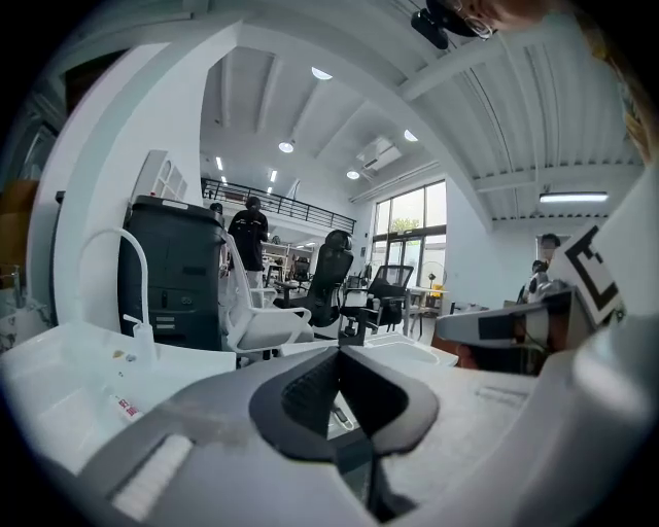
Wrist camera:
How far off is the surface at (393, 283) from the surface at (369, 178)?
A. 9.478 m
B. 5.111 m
B
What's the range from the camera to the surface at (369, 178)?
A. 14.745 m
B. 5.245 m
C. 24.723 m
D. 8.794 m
B
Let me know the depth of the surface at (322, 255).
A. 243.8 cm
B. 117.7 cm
B
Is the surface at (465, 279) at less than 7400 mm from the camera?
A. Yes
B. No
A
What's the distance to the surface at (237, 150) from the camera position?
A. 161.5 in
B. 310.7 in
A
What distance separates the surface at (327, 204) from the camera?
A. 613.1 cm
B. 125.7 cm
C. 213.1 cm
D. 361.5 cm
A
